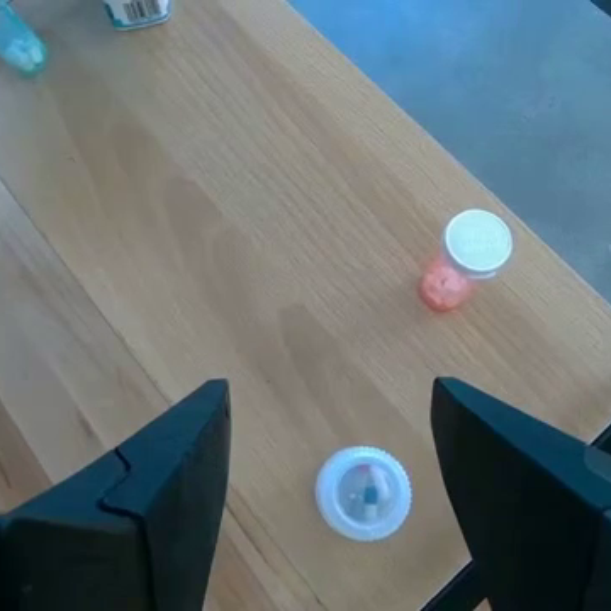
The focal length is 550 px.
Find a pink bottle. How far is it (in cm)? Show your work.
Location: (477, 245)
Edges: (441, 239), (481, 279)
Size in the image = √((481 − 441)² + (279 − 239)²) = 57 px
True size ≈ 2.2 cm
Distance = focal length × true size / size in the image = 550 × 2.2 / 57 = 21.2 cm
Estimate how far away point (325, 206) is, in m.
0.290
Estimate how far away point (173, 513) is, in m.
0.067
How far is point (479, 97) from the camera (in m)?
1.439
